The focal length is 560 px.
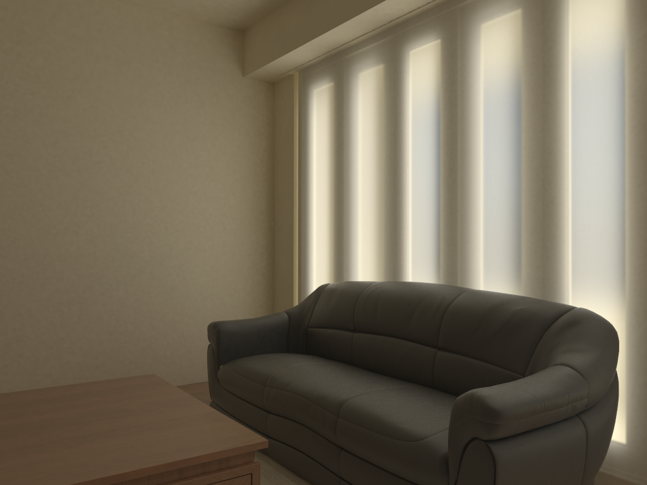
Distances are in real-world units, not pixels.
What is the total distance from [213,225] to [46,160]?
135 centimetres

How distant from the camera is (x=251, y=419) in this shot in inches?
123

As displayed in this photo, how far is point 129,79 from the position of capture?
14.2ft

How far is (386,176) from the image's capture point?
12.3 ft

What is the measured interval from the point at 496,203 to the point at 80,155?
2.96 meters

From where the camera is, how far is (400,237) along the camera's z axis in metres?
3.64

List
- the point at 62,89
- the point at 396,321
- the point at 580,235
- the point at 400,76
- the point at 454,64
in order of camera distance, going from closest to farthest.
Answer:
the point at 580,235 → the point at 396,321 → the point at 454,64 → the point at 400,76 → the point at 62,89

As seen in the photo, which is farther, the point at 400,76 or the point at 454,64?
the point at 400,76

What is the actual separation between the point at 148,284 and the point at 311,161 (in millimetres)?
1615

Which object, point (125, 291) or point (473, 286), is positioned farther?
point (125, 291)

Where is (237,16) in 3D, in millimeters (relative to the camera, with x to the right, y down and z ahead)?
(-695, -1839, 4550)

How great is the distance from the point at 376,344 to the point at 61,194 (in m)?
2.54

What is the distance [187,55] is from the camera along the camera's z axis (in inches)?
181

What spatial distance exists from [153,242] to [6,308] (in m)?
1.11

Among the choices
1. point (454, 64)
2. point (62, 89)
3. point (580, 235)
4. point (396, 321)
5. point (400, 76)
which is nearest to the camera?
point (580, 235)

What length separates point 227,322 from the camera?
3605 mm

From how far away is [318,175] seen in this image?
4.41 metres

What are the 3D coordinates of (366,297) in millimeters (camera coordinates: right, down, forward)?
(256, 328, 3320)

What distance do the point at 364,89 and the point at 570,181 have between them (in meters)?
1.74

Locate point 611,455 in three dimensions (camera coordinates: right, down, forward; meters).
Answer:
(1.29, 0.95, 2.51)

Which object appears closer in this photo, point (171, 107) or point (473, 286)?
point (473, 286)

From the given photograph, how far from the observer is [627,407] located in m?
2.45

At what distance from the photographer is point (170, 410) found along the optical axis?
2.21 m
